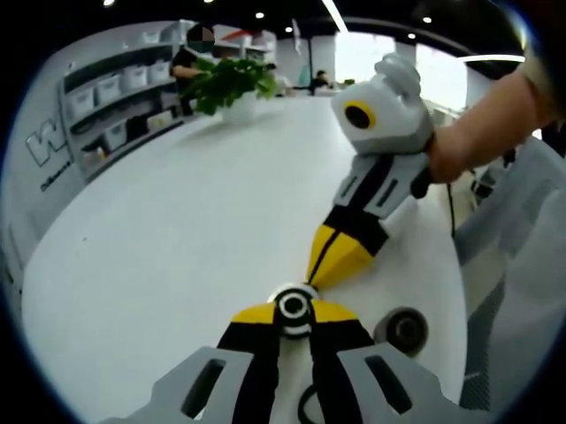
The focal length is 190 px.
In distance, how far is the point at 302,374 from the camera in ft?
0.315

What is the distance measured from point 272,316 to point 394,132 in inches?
5.68

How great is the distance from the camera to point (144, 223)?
9.11 inches

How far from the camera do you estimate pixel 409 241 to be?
0.583ft

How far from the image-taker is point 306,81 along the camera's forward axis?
156.0 centimetres

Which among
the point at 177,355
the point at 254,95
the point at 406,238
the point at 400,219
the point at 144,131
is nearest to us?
the point at 177,355

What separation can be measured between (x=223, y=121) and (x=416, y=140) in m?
0.865

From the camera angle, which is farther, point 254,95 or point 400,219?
point 254,95

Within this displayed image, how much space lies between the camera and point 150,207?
0.263 m

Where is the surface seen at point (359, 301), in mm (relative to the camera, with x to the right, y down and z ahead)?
(58, 70, 136)

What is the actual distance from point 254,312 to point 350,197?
0.384 ft

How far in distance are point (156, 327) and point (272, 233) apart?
15.8cm

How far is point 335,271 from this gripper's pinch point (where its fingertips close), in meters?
0.038

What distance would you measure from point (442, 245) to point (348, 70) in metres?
5.302

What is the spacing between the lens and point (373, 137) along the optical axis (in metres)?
0.129

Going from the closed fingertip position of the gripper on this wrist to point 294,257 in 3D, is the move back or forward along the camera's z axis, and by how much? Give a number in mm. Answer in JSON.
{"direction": "forward", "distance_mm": 61}

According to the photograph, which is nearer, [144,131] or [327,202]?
[327,202]

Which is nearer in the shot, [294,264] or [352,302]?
[352,302]

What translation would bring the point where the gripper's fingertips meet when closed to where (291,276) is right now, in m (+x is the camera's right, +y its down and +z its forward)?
(-0.002, -0.005, 0.045)

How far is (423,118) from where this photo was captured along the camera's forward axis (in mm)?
101

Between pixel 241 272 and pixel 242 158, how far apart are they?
272mm

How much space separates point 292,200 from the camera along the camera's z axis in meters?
0.247

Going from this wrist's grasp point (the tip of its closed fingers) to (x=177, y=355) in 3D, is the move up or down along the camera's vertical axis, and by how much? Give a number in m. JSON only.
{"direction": "down", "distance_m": 0.055}

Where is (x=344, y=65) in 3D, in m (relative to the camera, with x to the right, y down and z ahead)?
(1.424, -3.901, 3.548)

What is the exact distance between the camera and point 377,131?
0.397 feet

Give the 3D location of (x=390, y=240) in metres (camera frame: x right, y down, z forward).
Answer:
(0.110, 0.026, 0.183)

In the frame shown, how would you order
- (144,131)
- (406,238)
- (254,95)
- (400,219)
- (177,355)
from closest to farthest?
(177,355) → (406,238) → (400,219) → (254,95) → (144,131)
